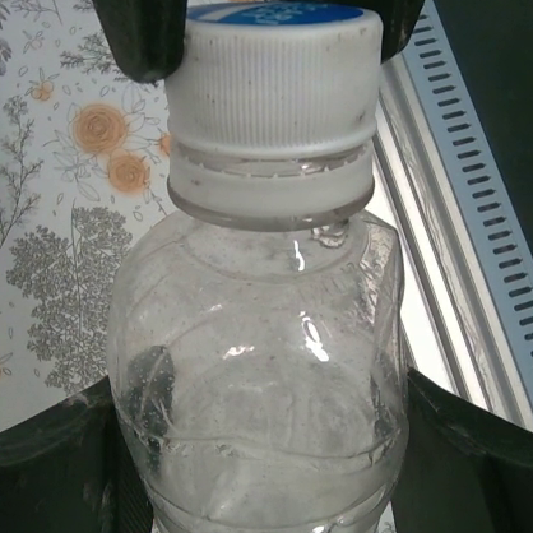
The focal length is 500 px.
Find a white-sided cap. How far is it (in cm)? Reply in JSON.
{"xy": [276, 83], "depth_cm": 5.9}
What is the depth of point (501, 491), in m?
0.068
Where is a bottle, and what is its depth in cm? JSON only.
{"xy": [255, 342], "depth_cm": 7.7}
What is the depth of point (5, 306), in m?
0.340
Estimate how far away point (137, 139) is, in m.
0.366
